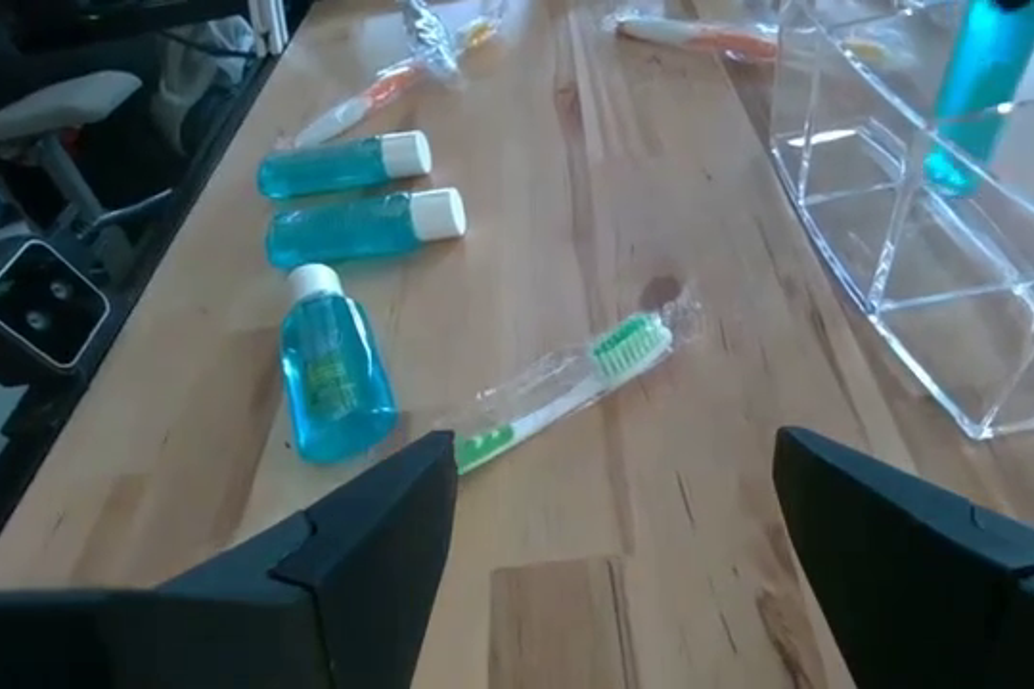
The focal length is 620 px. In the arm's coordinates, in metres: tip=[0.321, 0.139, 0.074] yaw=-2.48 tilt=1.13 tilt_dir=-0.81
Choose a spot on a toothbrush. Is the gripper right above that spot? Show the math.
Toothbrush: pixel (625, 353)
Spot straight below the gripper: (668, 617)
Gap right in the picture ≈ -0.005 m
Gap up in the picture ≈ 0.083 m
Picture right, in the arm's axes = (cos(yaw), sin(yaw)) = (cos(-2.48), sin(-2.48)) = (-0.789, -0.614)
Picture up, in the arm's axes = (-sin(yaw), cos(yaw)) = (0.614, -0.789)
Move = gap right · picture right + gap up · picture up = -0.005 · (-0.789, -0.614) + 0.083 · (0.614, -0.789) = (0.055, -0.062) m
New position = tip + move = (0.321, 0.139) + (0.055, -0.062) = (0.376, 0.077) m
Length of the move = √(0.055² + (-0.062)²) = 0.083 m
Lined up (within 0.02 m)? 0.083 ≥ 0.02, so no
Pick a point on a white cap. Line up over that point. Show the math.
White cap: pixel (404, 146)
Spot straight below the gripper: (668, 617)
Gap right in the picture ≈ -0.109 m
Gap up in the picture ≈ 0.236 m
Picture right, in the arm's axes = (cos(yaw), sin(yaw)) = (cos(-2.48), sin(-2.48)) = (-0.789, -0.614)
Picture up, in the arm's axes = (-sin(yaw), cos(yaw)) = (0.614, -0.789)
Move = gap right · picture right + gap up · picture up = -0.109 · (-0.789, -0.614) + 0.236 · (0.614, -0.789) = (0.231, -0.119) m
New position = tip + move = (0.321, 0.139) + (0.231, -0.119) = (0.552, 0.020) m
Length of the move = √(0.231² + (-0.119)²) = 0.260 m
Lined up before the move (within 0.02 m)? 0.260 ≥ 0.02, so no
